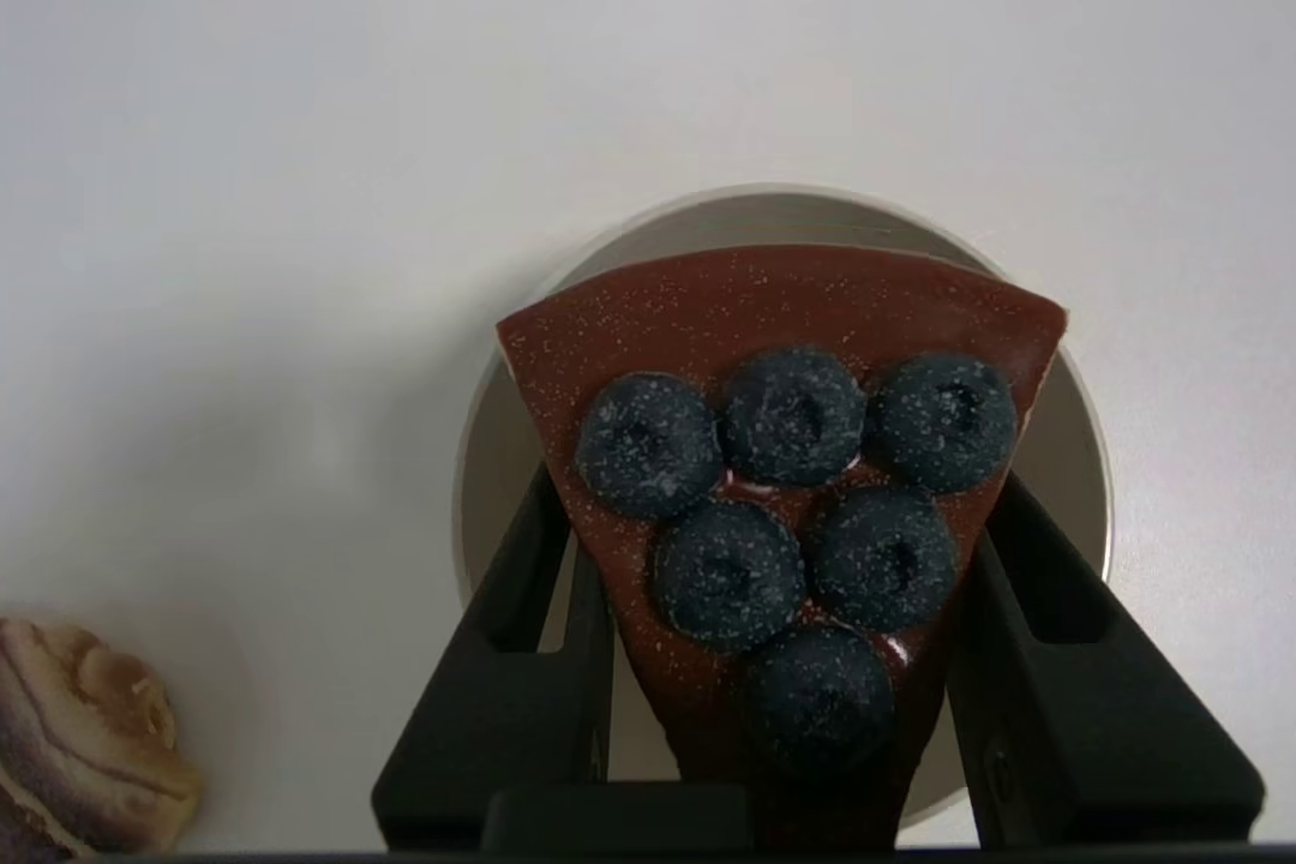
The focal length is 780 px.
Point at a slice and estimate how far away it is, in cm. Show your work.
Position in the image: (941, 337)
Edge pixels: (655, 710), (808, 246)
Apparent size = √((808 − 655)² + (710 − 246)²) = 489 px
Physical size ≈ 5.4 cm
Distance from the camera = focal length × physical size ÷ apparent size = 780 × 5.4 ÷ 489 = 8.6 cm
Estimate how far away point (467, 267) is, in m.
0.219
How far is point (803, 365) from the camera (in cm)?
8.0
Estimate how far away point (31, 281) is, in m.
0.222
